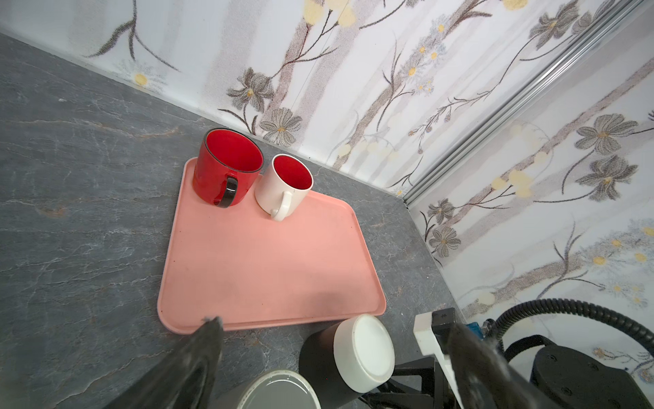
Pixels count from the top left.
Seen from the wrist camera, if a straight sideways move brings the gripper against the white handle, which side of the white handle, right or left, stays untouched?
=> left
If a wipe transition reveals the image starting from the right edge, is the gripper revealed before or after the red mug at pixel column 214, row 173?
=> before
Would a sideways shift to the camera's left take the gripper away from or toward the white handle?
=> toward
